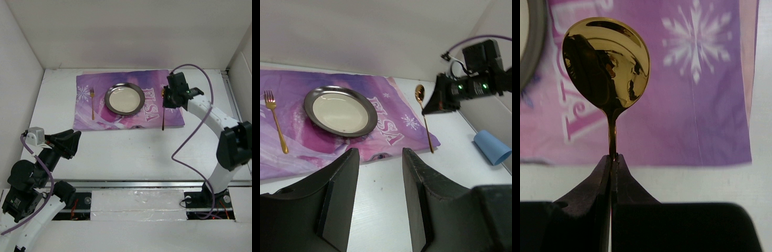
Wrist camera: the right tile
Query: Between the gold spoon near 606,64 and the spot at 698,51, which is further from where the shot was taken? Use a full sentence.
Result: Of the spot at 698,51 and the gold spoon near 606,64, the one sitting further away is the spot at 698,51.
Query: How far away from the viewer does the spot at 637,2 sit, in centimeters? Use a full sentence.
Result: The spot at 637,2 has a depth from the camera of 23.6 cm.
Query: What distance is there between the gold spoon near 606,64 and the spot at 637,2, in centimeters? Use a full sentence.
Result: From the gold spoon near 606,64 to the spot at 637,2 it is 15.3 cm.
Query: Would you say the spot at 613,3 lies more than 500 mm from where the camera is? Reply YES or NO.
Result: NO
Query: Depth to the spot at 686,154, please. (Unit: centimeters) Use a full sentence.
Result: The spot at 686,154 has a depth from the camera of 25.4 cm.
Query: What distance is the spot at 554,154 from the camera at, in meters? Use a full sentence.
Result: Measured from the camera, the spot at 554,154 is 0.267 m away.
